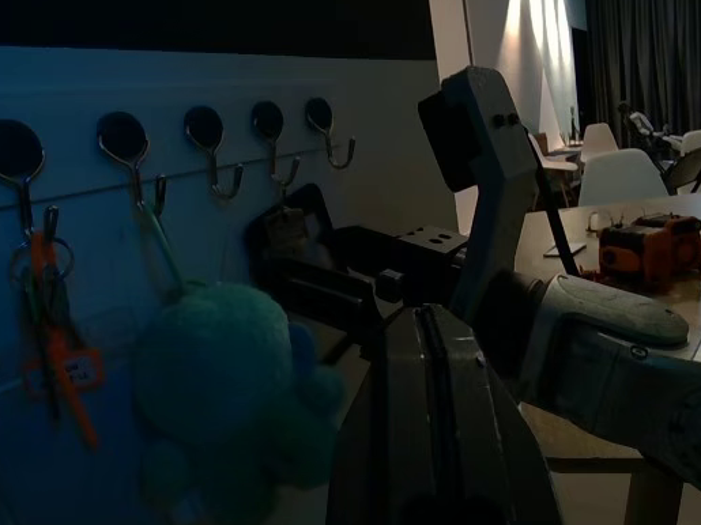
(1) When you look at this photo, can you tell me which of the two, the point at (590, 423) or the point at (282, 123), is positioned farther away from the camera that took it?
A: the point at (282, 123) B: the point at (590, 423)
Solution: A
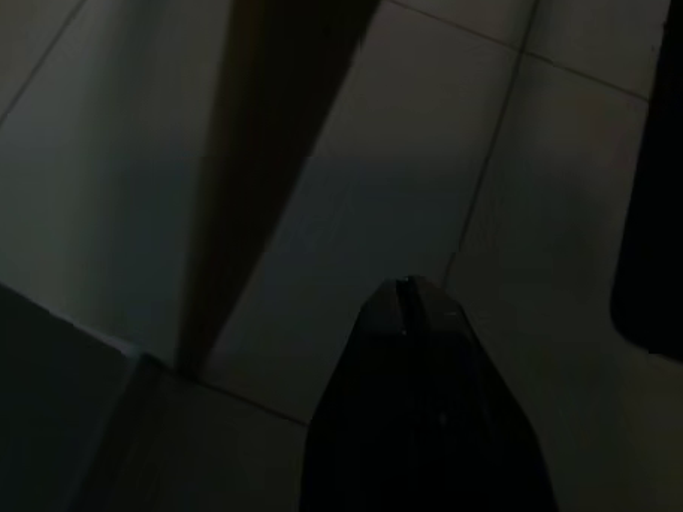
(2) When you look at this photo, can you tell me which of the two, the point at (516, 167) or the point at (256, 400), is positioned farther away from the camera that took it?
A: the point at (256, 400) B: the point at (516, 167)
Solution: B
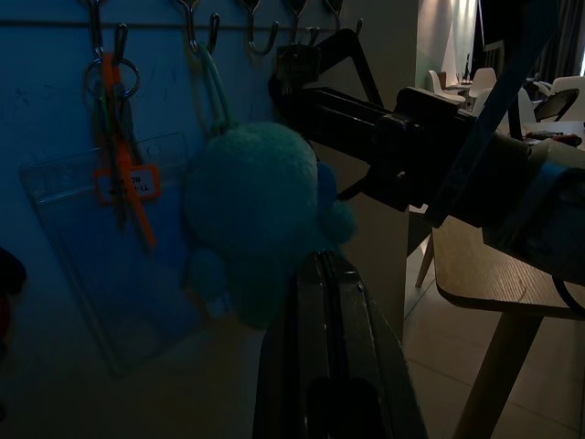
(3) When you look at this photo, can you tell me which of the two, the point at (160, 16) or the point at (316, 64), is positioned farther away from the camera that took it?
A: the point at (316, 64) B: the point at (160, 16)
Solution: A
